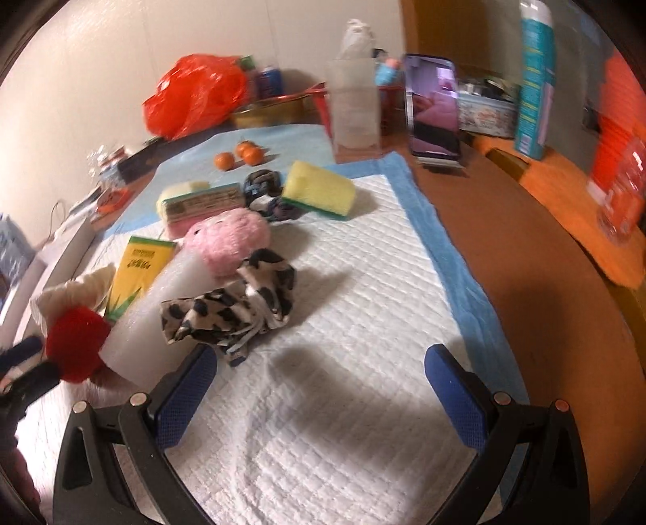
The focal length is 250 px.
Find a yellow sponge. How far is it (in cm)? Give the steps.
Location: (315, 188)
Edge pixels: (286, 179), (353, 202)
Size in pixels = √((353 - 286)² + (202 - 179)²) = 71 px
Real size ≈ 6.0 cm
Depth = focal length · real size / size in pixels = 250 · 6.0 / 71 = 21.1 cm
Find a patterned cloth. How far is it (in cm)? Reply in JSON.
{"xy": [256, 303], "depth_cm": 13.7}
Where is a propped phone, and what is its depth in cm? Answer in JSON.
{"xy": [431, 86], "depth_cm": 24.2}
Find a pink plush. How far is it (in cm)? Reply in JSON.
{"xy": [227, 238], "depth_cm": 16.2}
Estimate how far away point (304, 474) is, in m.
0.094
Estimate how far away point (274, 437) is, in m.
0.109
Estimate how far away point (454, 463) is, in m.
0.085
